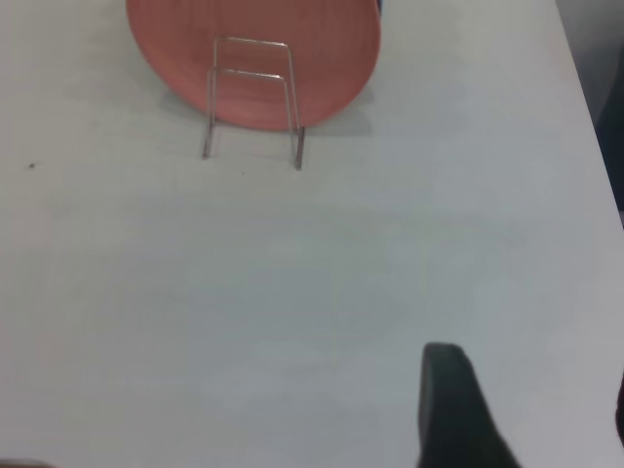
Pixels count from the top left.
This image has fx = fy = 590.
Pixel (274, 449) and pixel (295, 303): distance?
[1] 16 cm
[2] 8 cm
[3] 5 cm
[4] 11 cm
4
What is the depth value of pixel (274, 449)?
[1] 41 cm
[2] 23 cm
1
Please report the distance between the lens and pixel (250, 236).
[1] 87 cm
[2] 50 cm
2
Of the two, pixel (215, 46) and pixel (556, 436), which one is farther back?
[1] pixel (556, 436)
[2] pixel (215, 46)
2
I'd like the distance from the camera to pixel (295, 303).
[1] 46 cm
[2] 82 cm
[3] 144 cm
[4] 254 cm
1
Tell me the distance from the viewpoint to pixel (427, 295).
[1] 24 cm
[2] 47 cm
2
